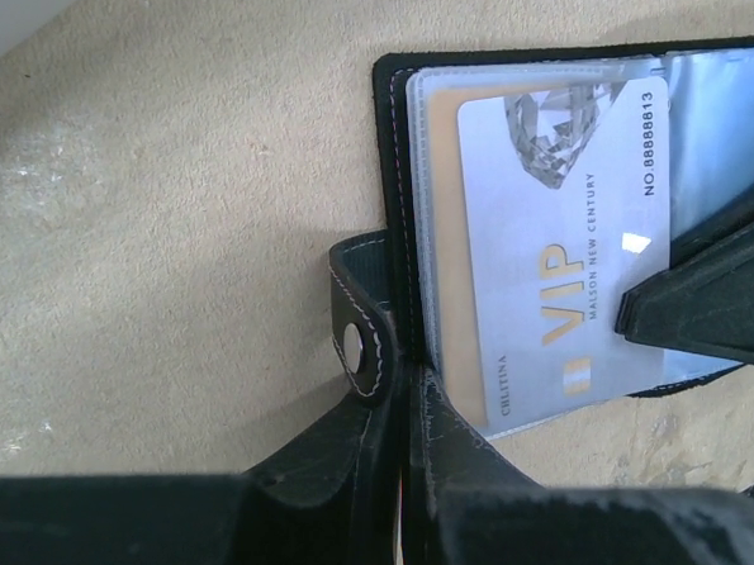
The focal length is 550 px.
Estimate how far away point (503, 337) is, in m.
0.138
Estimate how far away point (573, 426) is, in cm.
18.3
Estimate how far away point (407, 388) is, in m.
0.126
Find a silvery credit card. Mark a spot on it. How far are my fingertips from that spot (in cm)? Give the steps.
Where the fingertips would meet: at (404, 371), depth ≈ 14.8 cm
Silvery credit card: at (562, 147), depth ≈ 12.7 cm
Ahead = object depth - fingertip depth = 12.7 - 14.8 = -2.1 cm
Right of the fingertips ≈ 3.8 cm
Down from the fingertips ≈ -5.6 cm
Straight-line distance = sqrt(ahead^2 + right^2 + down^2) = sqrt((-2.1)^2 + 3.8^2 + (-5.6)^2) = 7.1 cm
